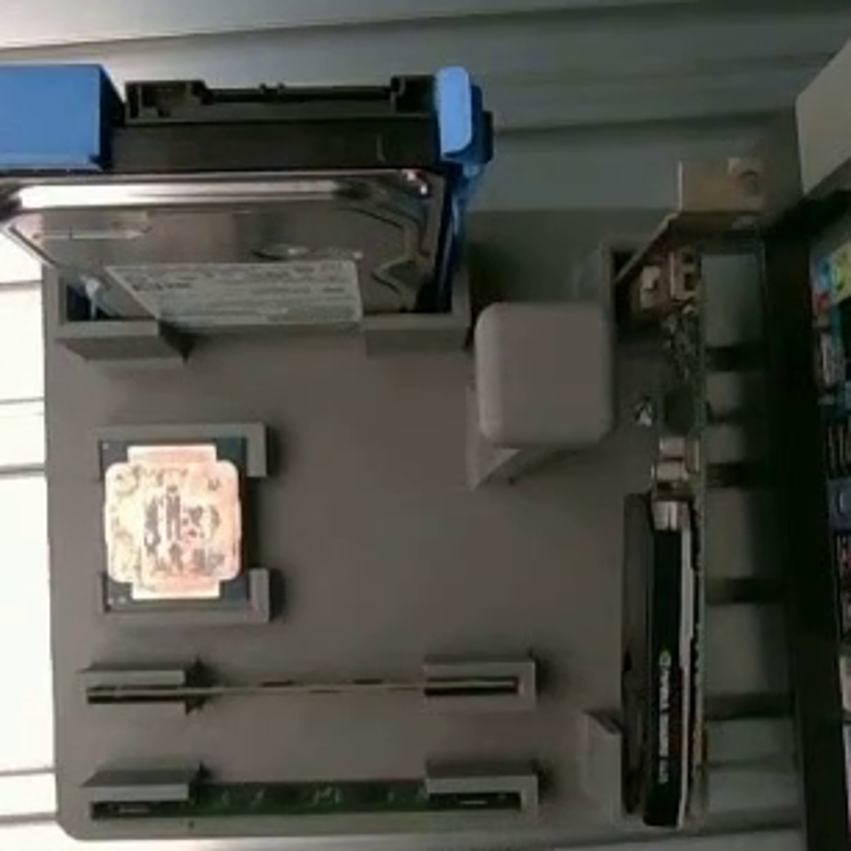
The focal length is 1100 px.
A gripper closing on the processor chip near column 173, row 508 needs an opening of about 4 cm.
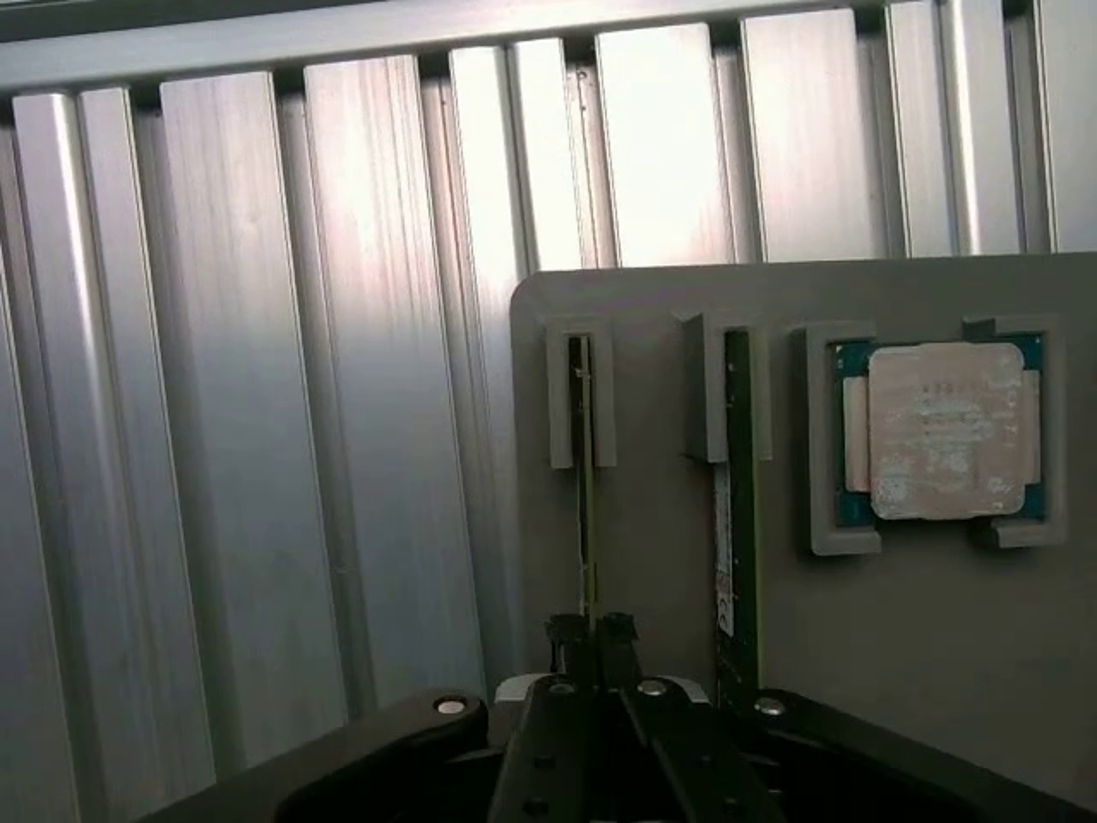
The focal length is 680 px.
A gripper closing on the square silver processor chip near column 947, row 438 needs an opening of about 4 cm.
